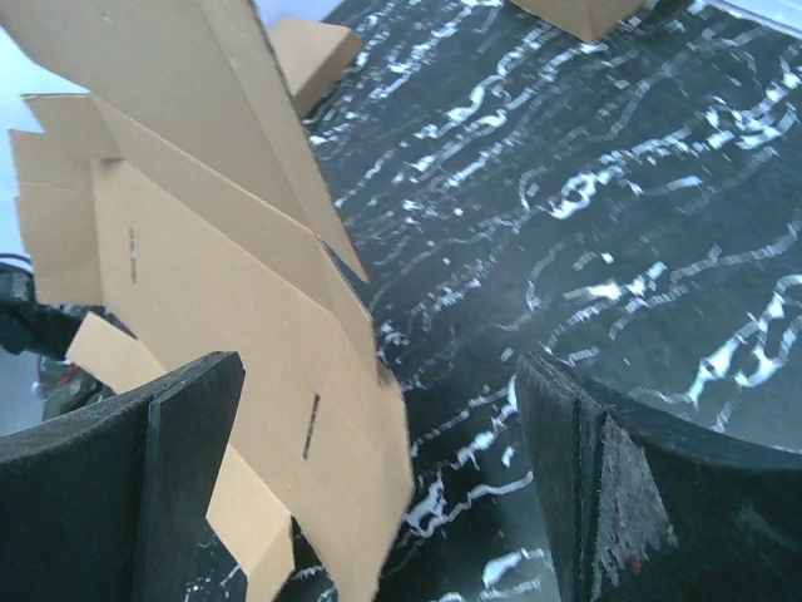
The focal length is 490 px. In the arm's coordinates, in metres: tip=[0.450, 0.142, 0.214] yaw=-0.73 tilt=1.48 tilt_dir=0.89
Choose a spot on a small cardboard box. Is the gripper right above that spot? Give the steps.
Small cardboard box: pixel (580, 24)
Going straight down, the gripper lands at: (542, 491)
Error right in the image ≈ 0.111 m
Error up in the image ≈ 0.373 m
Image right, in the arm's axes = (cos(yaw), sin(yaw)) = (cos(-0.73), sin(-0.73)) = (0.745, -0.667)
Image up, in the arm's axes = (-sin(yaw), cos(yaw)) = (0.667, 0.745)
Move = error right * image right + error up * image up = 0.111 * (0.745, -0.667) + 0.373 * (0.667, 0.745) = (0.331, 0.204) m
New position = tip + move = (0.450, 0.142) + (0.331, 0.204) = (0.781, 0.346) m
Distance to move = sqrt(0.331^2 + 0.204^2) = 0.389 m
Lined up (within 0.02 m)? 0.389 >= 0.02, so no
